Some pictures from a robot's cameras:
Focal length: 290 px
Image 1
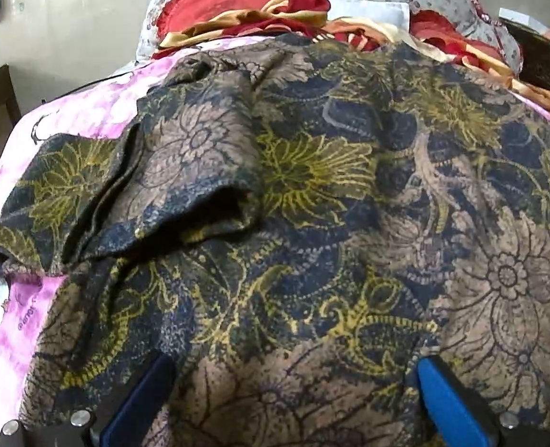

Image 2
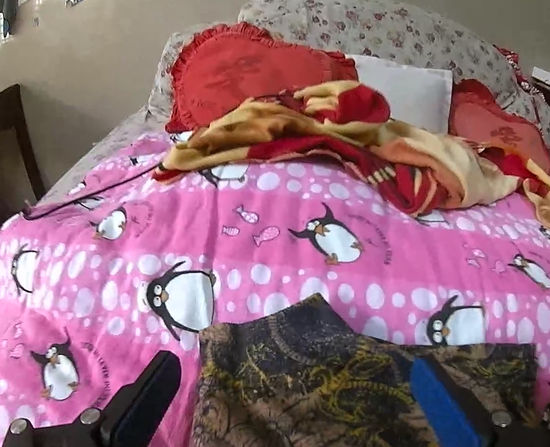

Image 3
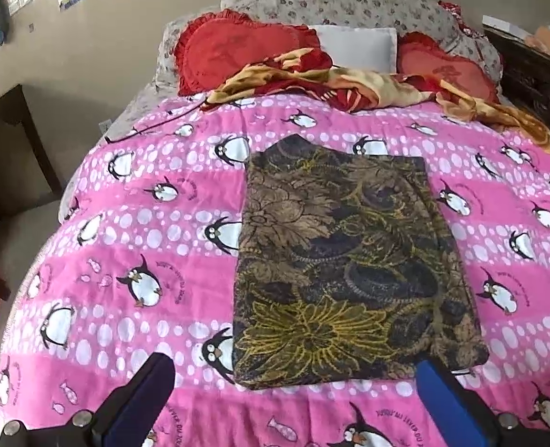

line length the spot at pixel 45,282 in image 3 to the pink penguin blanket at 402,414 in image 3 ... 40.6 cm
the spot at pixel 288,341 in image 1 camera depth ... 10.1 cm
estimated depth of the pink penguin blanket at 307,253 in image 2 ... 19.6 cm
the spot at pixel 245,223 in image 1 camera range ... 13.0 cm
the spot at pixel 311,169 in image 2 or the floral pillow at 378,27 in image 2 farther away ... the floral pillow at 378,27 in image 2
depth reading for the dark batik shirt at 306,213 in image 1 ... 14.3 cm
